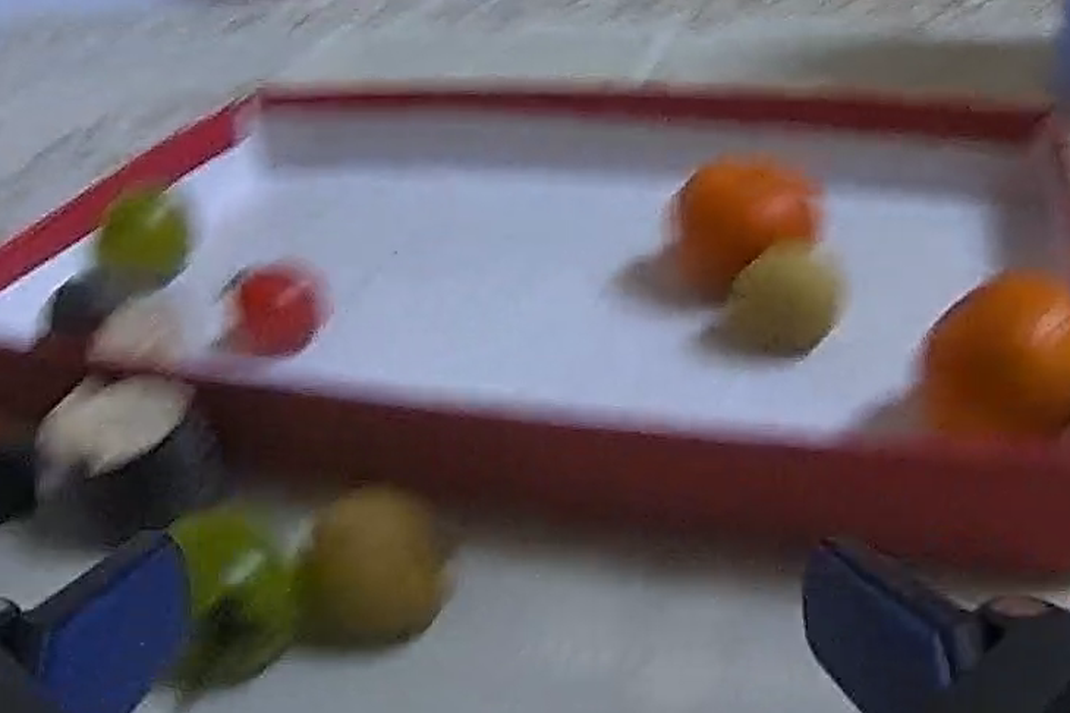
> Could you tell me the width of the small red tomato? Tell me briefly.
2.8 centimeters
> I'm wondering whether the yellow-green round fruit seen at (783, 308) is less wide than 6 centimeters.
Yes.
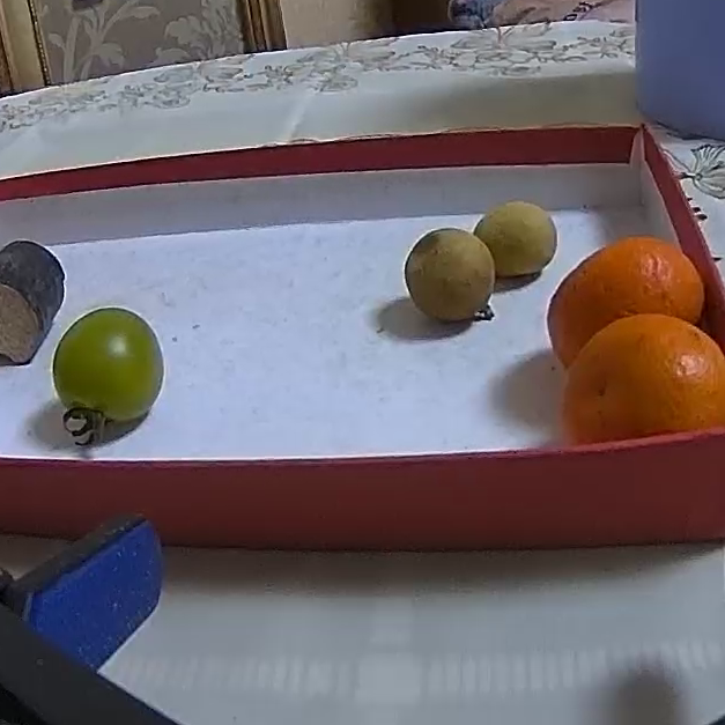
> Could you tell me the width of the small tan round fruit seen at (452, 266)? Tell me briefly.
2.8 centimeters
